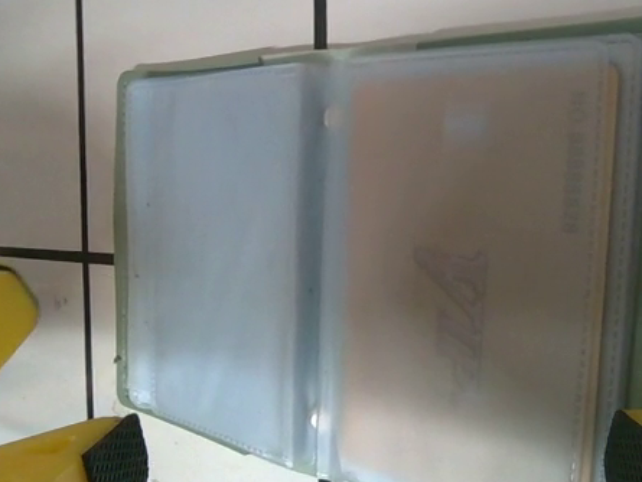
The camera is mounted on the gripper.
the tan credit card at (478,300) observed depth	11 cm
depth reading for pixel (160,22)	17 cm
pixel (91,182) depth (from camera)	20 cm
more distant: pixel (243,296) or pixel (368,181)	pixel (243,296)
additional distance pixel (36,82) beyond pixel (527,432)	10 cm
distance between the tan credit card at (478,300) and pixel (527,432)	3 cm
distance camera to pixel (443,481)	12 cm
